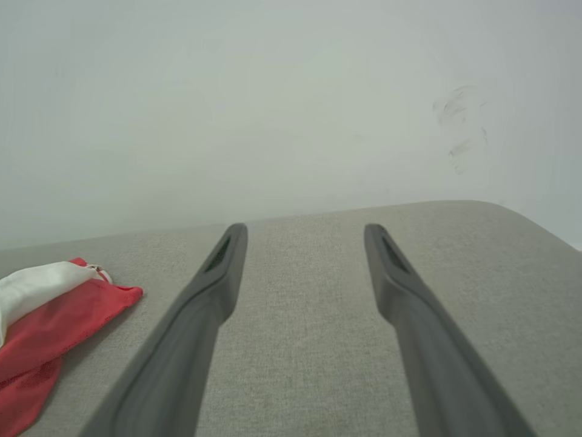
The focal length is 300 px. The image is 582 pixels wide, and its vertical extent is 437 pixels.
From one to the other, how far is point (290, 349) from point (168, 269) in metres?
0.190

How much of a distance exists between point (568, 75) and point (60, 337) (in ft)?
2.862

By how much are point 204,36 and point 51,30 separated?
269mm

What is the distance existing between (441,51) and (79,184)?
2.526ft

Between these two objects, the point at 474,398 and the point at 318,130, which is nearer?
the point at 474,398

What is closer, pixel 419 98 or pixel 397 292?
pixel 397 292

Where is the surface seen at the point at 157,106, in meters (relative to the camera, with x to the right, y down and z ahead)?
(-0.254, -0.213, 0.561)

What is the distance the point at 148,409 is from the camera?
53 mm

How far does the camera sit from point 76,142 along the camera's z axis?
23.25 inches

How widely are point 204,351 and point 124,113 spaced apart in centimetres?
62.5

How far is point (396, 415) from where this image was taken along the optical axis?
0.607ft

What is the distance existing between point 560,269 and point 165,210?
0.671 m

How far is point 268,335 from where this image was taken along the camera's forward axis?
0.247m

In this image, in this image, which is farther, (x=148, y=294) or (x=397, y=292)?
(x=148, y=294)

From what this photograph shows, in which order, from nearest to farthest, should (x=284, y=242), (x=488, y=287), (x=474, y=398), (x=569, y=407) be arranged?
(x=474, y=398) < (x=569, y=407) < (x=488, y=287) < (x=284, y=242)

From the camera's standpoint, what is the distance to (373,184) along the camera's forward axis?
630mm

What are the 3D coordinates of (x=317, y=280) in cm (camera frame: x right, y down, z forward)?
(2.7, 6.3, 30.1)

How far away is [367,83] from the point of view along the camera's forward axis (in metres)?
0.543

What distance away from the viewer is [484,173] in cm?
61.7

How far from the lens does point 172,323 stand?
69 mm

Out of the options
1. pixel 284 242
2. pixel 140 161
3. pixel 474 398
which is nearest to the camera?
pixel 474 398

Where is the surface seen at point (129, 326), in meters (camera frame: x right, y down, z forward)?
(-0.149, 0.100, 0.273)

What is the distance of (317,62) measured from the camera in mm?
527
